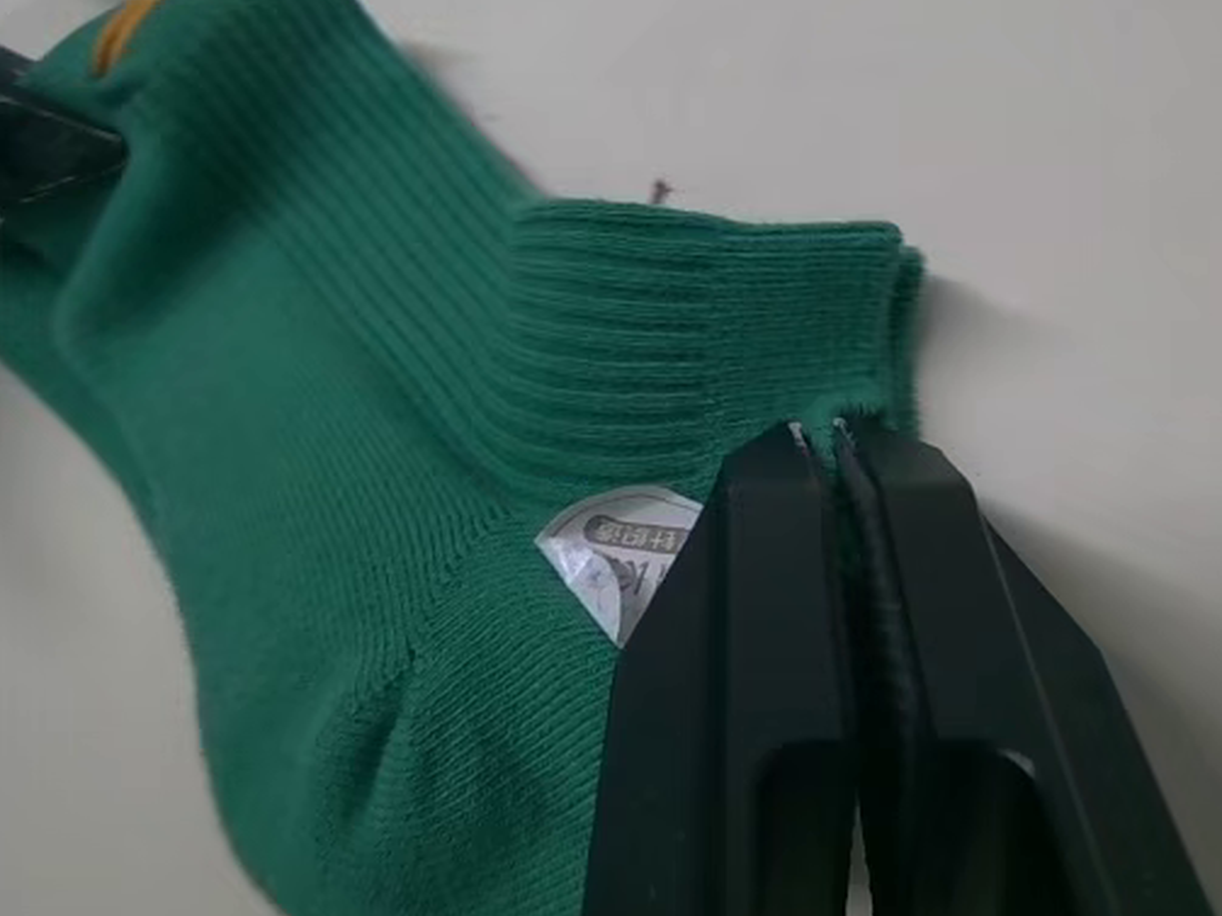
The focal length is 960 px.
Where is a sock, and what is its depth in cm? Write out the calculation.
Location: (351, 358)
Opposite edges: (218, 810), (511, 164)
Apparent size = √((511 − 218)² + (810 − 164)²) = 709 px
Physical size ≈ 8.5 cm
Depth = focal length × physical size ÷ apparent size = 960 × 8.5 ÷ 709 = 11.5 cm
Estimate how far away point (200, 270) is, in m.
0.143
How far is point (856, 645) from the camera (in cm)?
7.2
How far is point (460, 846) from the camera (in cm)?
9.1
